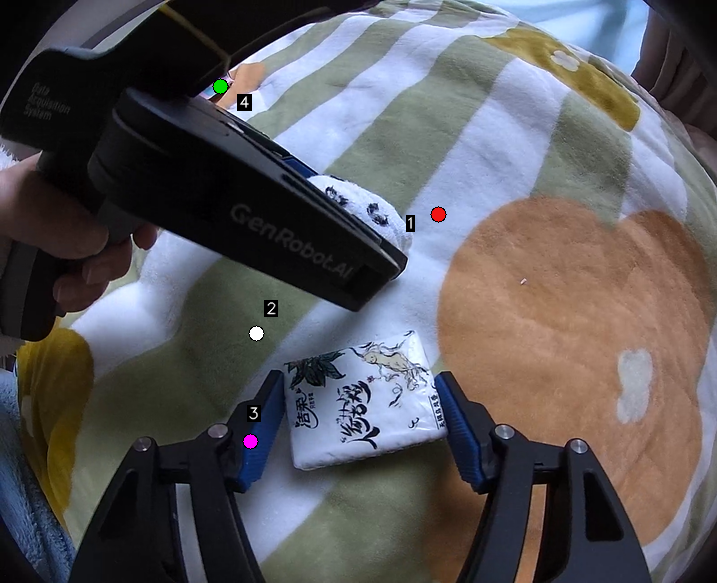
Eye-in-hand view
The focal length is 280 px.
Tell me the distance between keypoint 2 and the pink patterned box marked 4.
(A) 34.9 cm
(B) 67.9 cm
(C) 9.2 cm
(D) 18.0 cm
(A)
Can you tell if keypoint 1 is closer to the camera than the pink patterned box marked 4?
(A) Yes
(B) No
(A)
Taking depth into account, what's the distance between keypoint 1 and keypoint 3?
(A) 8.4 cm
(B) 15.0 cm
(B)
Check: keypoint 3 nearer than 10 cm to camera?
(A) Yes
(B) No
(A)
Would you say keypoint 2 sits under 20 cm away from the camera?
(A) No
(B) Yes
(B)
